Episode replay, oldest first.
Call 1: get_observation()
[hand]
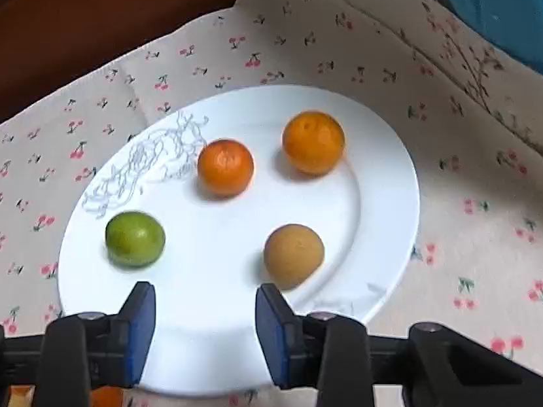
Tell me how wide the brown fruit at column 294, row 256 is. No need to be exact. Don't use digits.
three centimetres
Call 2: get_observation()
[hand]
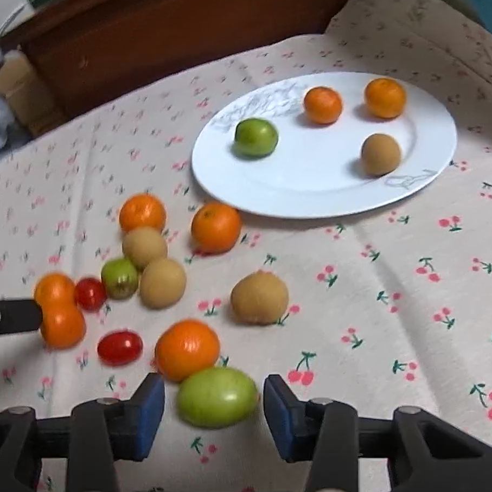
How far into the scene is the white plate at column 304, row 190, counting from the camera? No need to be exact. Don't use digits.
twenty-five centimetres
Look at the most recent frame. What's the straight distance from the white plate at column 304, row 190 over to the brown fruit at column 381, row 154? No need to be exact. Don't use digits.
six centimetres
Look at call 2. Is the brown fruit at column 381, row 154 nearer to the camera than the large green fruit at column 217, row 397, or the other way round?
the large green fruit
